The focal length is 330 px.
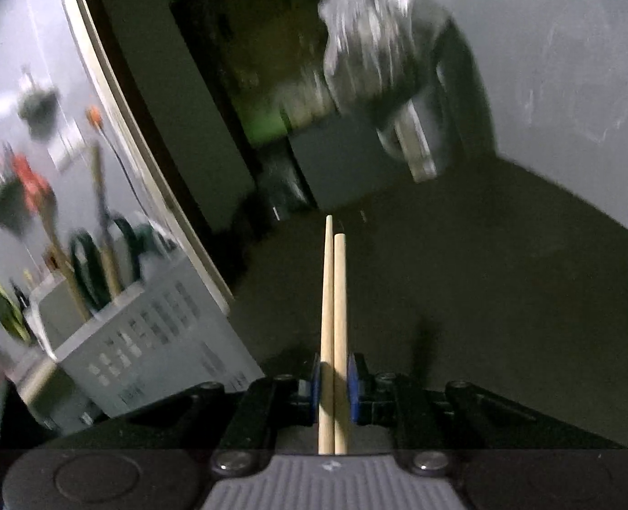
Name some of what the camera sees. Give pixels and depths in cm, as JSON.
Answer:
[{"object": "dark table", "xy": [487, 284], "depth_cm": 26.6}, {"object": "holder", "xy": [146, 343], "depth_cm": 19.2}]

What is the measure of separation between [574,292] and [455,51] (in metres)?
0.545

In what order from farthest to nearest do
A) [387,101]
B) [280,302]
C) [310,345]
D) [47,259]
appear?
[47,259] > [387,101] > [280,302] > [310,345]

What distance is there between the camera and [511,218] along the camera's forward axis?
338 mm

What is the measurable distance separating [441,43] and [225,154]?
1.818m

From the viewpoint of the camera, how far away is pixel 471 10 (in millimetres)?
379

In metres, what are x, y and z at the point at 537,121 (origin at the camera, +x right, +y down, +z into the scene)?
(0.299, -0.190, 0.358)

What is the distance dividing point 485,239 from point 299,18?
2048 millimetres

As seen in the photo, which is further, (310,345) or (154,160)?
(154,160)

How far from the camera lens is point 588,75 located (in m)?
0.210

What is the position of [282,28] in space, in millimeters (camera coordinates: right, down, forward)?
(-219, -1436, 1771)

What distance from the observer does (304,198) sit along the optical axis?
188.7 centimetres

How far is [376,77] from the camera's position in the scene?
1.628 feet

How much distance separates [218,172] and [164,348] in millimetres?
2099

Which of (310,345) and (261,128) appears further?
(261,128)

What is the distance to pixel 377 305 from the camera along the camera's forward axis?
1.021 feet

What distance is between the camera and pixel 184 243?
101.5 cm

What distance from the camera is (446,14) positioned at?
45.7 centimetres
